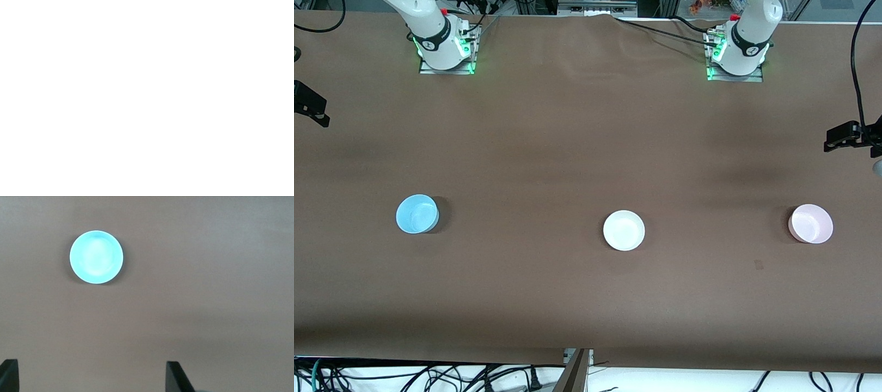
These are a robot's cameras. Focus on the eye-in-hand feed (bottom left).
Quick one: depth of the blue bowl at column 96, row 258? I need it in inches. Approximately 23 in
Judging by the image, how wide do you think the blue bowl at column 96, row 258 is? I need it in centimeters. Approximately 12 cm
